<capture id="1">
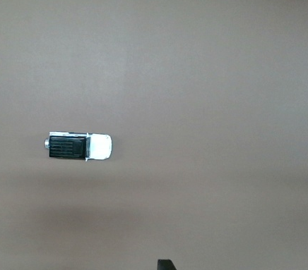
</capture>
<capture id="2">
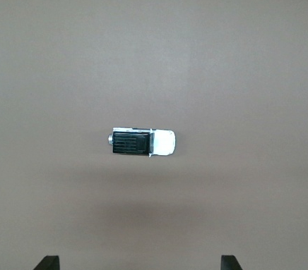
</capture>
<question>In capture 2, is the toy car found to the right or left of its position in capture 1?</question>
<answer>Right</answer>
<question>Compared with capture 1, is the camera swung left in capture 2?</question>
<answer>Yes</answer>
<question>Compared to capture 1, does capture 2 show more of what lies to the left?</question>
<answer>Yes</answer>
